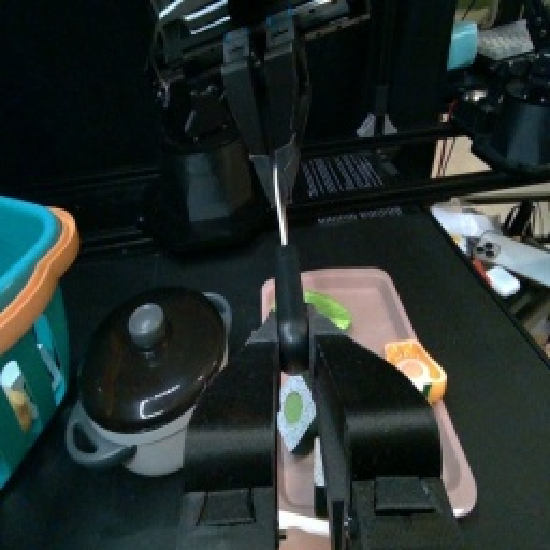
- How far does the camera sit from the point at (441,187)?
A) 475 mm
B) 783 mm
- A)
- How far does the camera sit from the point at (220,471)?
A) 69 mm
B) 143 mm
C) 16 mm
D) 33 mm
- A)
- How far does the camera sit from the point at (422,456)?
A) 343 mm
B) 72 mm
C) 33 mm
D) 157 mm
- B)
- How far does the camera sit from the point at (151,409)?
A) 139 mm
B) 214 mm
- B)
- How far does the camera sit from the point at (187,471)?
A) 68 mm
B) 302 mm
C) 144 mm
D) 33 mm
- A)
- How far does the camera sit from the point at (194,495)?
A) 34 mm
B) 139 mm
C) 69 mm
- C)
